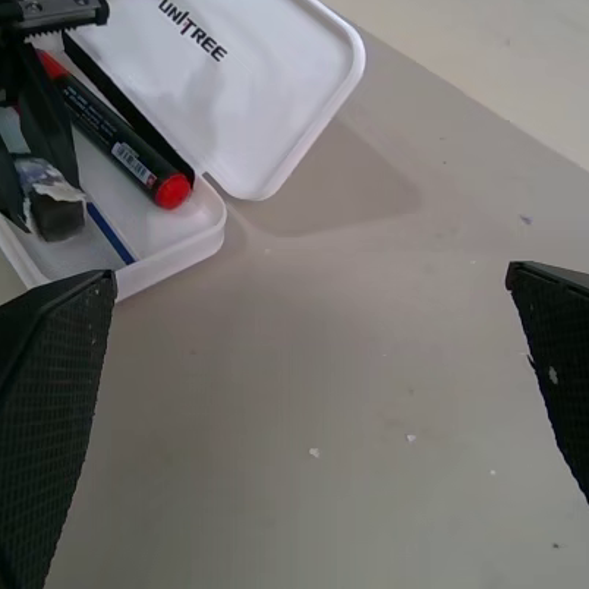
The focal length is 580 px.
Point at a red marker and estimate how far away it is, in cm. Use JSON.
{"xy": [97, 120], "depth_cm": 27.0}
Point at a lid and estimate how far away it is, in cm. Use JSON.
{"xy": [238, 65], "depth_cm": 25.8}
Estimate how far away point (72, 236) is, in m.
0.230
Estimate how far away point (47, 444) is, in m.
0.071
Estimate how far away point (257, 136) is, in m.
0.254
